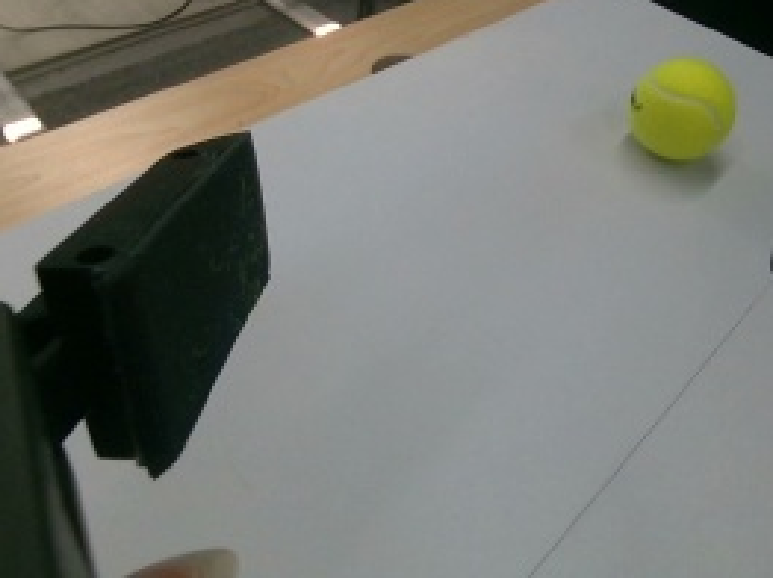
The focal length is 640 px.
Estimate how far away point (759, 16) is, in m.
1.196
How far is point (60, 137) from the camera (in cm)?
41.8
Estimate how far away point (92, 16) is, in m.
1.776
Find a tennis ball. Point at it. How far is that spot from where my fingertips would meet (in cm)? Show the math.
Where the fingertips would meet: at (508, 196), depth ~ 10.8 cm
Tennis ball: at (683, 110), depth ~ 38.9 cm
Ahead = object depth - fingertip depth = 38.9 - 10.8 = 28.1 cm
Right of the fingertips ~ 11.9 cm
Down from the fingertips ~ -6.5 cm
Total distance = sqrt(ahead**2 + right**2 + down**2) = sqrt(28.1**2 + 11.9**2 + (-6.5)**2) = 31.2 cm
